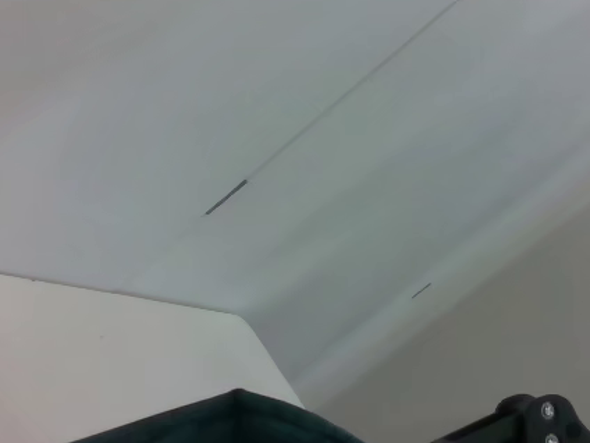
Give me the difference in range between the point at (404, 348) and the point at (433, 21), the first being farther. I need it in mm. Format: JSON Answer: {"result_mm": 951}
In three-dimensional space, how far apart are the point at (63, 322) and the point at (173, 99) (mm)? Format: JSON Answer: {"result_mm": 189}
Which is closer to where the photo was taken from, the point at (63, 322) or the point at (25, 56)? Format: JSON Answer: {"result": "point at (25, 56)"}
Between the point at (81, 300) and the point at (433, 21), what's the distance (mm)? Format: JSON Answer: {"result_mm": 332}
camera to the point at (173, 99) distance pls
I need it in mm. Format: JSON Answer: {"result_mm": 516}
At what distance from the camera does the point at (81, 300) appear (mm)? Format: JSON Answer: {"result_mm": 639}
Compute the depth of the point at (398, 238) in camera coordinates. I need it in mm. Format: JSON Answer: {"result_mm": 1024}
